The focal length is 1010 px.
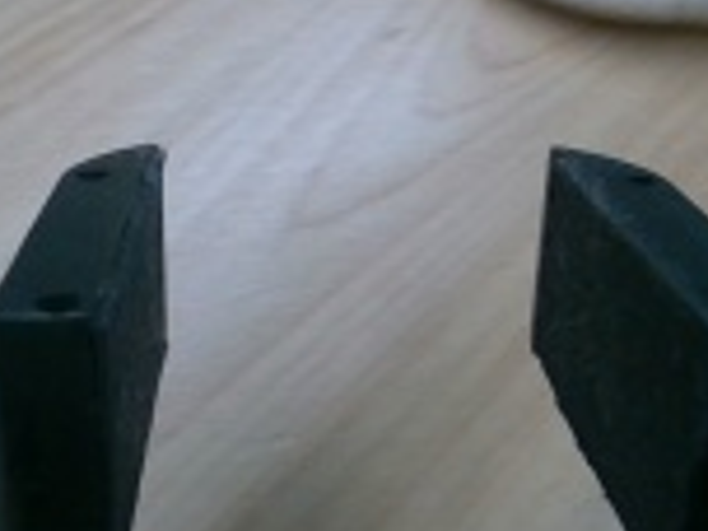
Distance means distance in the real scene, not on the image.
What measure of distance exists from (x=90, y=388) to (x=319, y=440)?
0.071 meters

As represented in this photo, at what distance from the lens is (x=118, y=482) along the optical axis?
7.7cm

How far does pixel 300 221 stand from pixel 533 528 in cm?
5.4

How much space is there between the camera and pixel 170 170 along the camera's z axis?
15.7cm

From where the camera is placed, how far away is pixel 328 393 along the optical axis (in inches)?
5.64

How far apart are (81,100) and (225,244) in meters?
0.036

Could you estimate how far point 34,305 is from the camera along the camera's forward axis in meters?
0.072

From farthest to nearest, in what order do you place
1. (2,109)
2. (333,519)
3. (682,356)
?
(2,109)
(333,519)
(682,356)

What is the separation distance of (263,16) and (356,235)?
47 mm

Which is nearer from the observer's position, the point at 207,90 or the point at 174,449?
the point at 174,449

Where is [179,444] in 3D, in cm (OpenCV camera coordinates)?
(-2.4, 2.4, 13.7)

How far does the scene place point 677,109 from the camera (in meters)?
0.176

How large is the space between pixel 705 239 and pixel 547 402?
64mm

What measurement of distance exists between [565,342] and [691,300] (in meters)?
0.025

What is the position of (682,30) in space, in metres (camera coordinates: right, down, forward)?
(0.059, -0.043, 0.185)

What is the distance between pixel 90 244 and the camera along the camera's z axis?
0.265 feet

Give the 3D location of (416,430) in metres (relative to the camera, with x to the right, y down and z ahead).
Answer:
(0.008, 0.022, 0.142)

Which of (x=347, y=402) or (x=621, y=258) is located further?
(x=347, y=402)

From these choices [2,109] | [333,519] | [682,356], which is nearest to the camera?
[682,356]

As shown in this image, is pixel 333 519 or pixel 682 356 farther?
pixel 333 519

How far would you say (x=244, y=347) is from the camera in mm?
145

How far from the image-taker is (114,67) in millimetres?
165

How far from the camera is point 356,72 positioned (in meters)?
0.171
